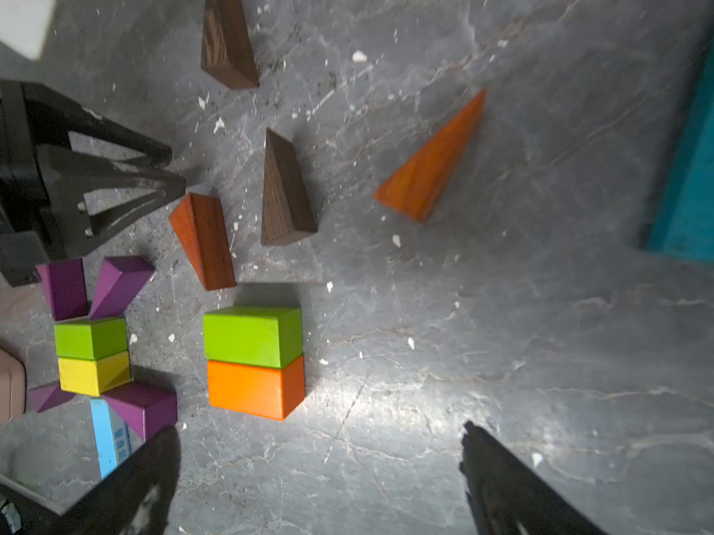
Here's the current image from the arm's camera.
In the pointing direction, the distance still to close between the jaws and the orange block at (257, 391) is 7.2 cm.
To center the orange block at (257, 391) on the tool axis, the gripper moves 4.4 cm left and 6.0 cm down.
